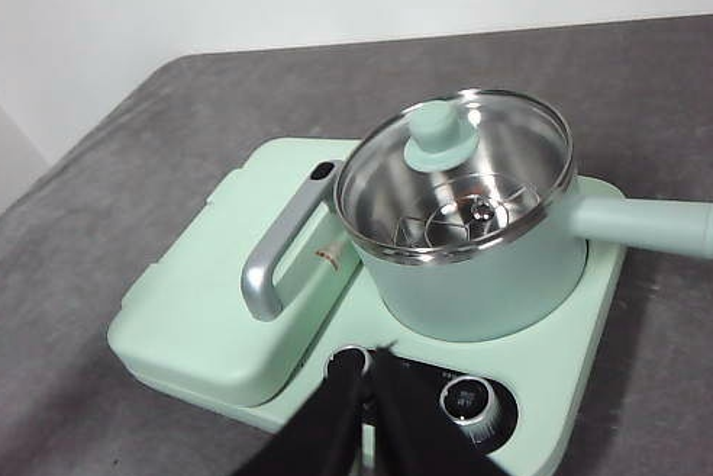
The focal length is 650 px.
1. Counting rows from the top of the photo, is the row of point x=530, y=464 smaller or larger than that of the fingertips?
The row number is larger for point x=530, y=464.
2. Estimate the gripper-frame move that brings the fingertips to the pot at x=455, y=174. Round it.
The gripper should go 6 centimetres right, 5 centimetres down and 29 centimetres forward.
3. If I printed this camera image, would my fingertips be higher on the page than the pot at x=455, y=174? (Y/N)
N.
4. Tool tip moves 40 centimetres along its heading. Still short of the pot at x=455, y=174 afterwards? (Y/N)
N
